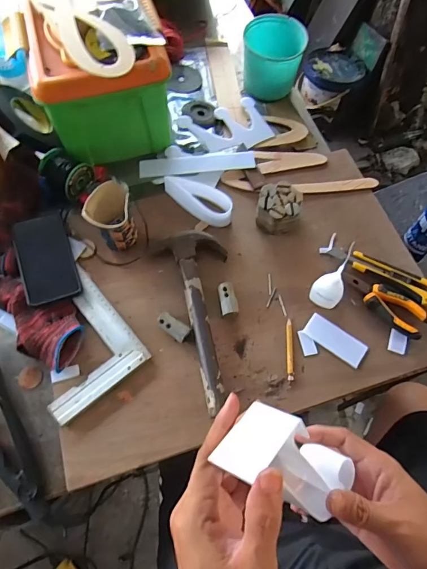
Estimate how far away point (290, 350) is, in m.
0.586
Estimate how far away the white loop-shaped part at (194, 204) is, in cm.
68.5
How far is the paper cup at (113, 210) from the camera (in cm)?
62.3
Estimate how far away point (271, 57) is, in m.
0.738
